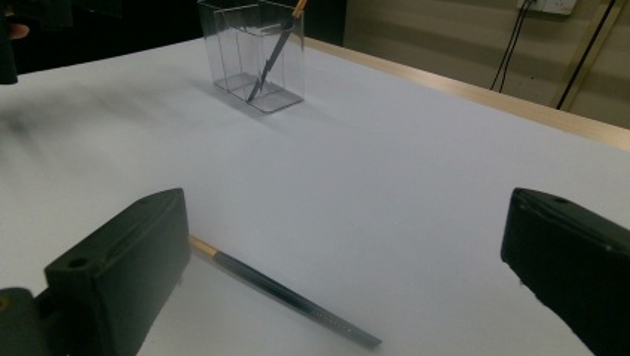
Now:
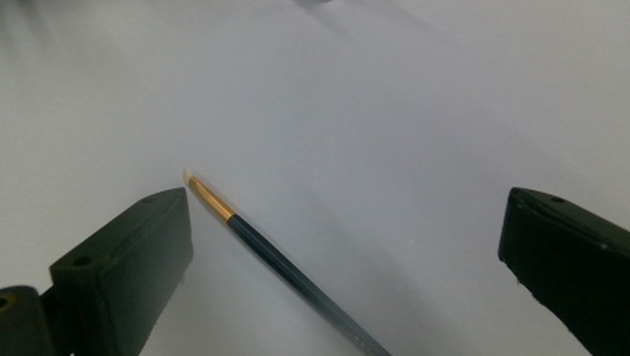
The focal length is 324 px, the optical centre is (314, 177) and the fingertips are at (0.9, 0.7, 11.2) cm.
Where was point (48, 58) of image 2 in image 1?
[43, 171]
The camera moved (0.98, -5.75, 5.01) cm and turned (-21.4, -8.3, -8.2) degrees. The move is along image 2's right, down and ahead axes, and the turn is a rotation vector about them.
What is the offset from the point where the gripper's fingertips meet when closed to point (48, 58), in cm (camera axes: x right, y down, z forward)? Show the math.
In image 1: (43, 171)
Lens distortion: small
Without the rotation = (43, 171) rotated by (21.4, 8.3, 8.2) degrees = (105, 14)
Shift in x = 105 - 48 = 57 px
Pixels from centre = 105 - 314 = -209 px
Depth = (focal length · move right - pixels from centre · move ahead) / shift = (324 · 0.98 - (-209) · 5.01) / 57 = (317.52 - (-1047.09)) / 57 = 1364.61 / 57 = 23.9 cm
Right of the camera ≈ -19.8 cm
Down from the camera ≈ -8.9 cm
From the fingertips = (right, down, depth) - fingertips = (-19.8, -8.9, 23.9) - (0.9, 0.7, 11.2) = (-20.7, -9.6, 12.7) cm
Is that point where the fingertips would close? no
